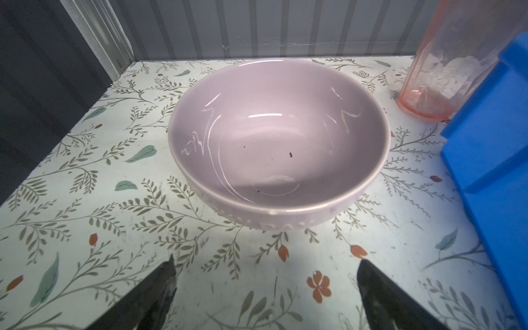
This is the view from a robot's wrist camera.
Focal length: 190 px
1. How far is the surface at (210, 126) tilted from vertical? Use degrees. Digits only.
20
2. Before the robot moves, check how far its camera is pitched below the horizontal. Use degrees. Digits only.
52
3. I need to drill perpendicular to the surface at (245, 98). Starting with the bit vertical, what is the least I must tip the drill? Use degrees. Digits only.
61
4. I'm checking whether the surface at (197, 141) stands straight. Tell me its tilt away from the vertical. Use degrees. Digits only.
19
